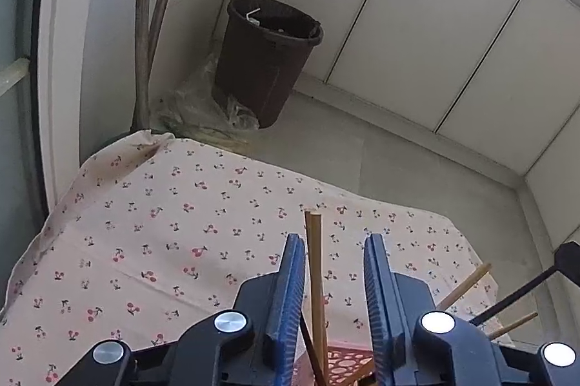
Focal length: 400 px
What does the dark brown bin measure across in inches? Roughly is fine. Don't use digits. eight inches
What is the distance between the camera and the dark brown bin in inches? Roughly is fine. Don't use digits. thirty-six inches
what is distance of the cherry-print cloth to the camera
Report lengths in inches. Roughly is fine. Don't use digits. seventeen inches
